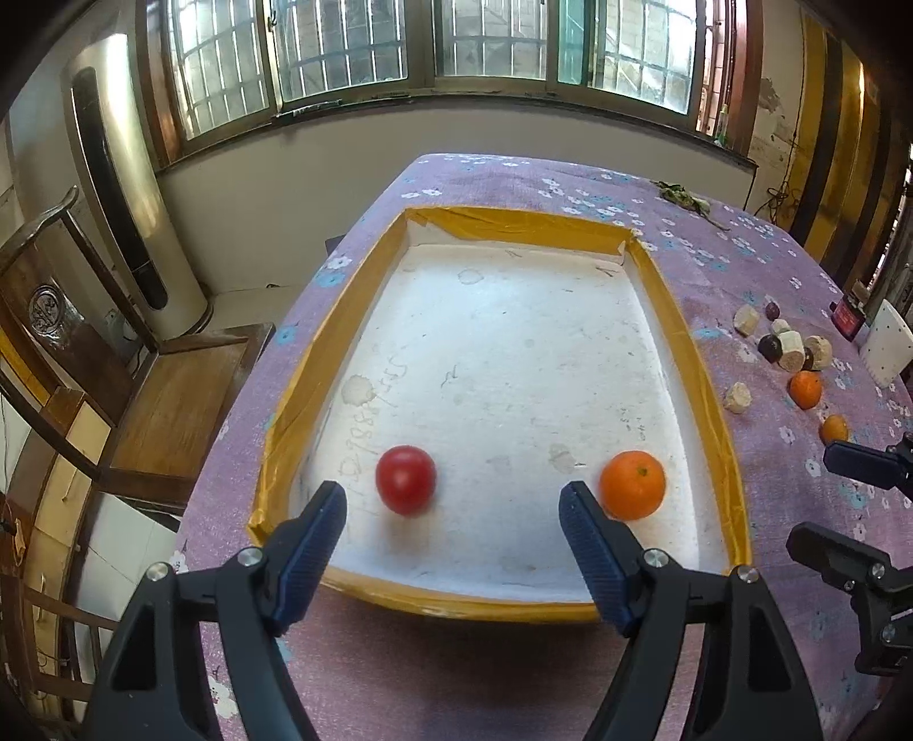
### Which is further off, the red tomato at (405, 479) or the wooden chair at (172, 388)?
The wooden chair, by depth.

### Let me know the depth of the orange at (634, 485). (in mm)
It's about 141 mm away.

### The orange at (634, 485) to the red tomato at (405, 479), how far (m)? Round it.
Just about 0.10 m.

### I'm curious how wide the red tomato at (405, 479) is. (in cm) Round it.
Just about 3 cm.

